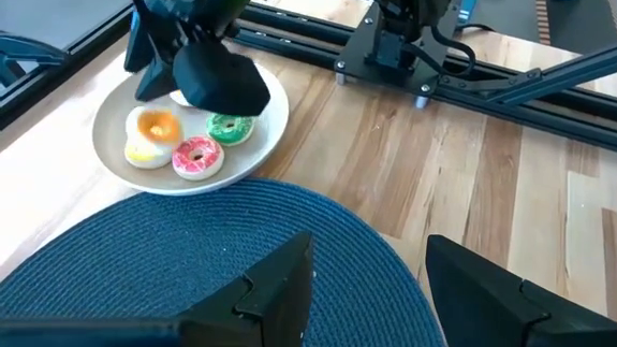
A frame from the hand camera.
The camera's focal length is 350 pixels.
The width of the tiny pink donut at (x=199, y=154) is 5cm.
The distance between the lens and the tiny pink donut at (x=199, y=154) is 35cm.
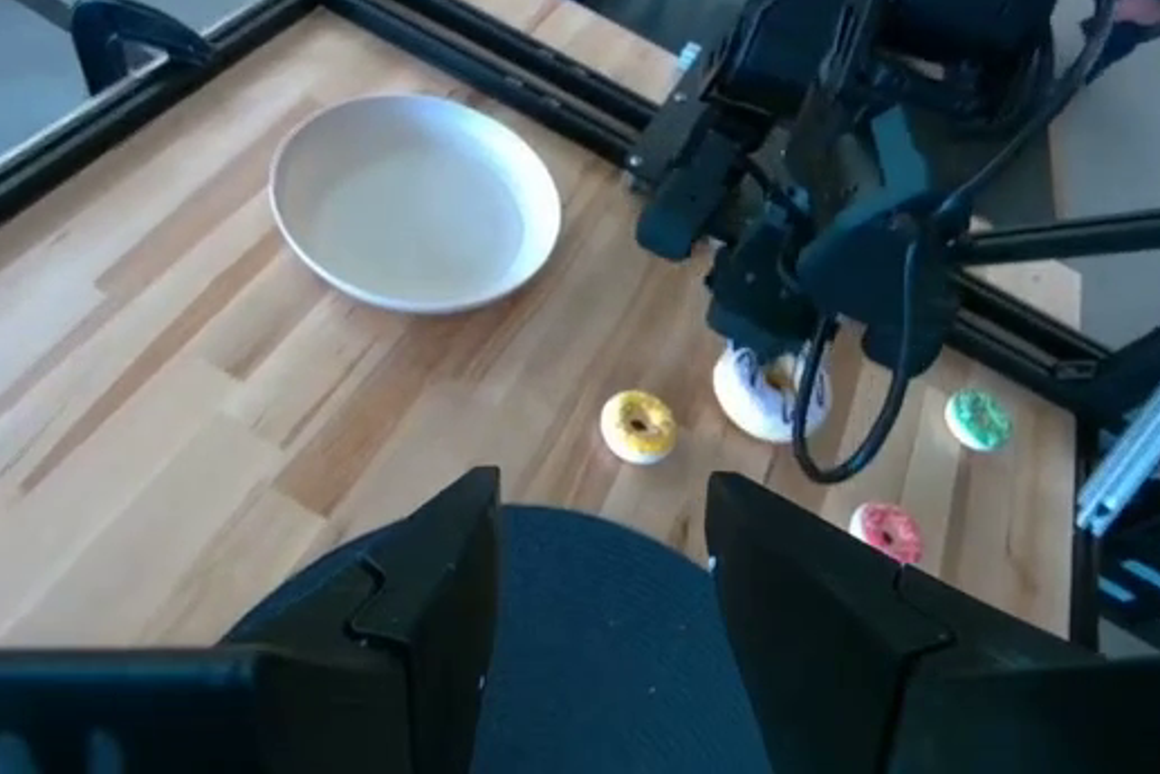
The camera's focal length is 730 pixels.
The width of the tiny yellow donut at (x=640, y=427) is 5cm.
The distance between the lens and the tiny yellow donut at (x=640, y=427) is 48cm.
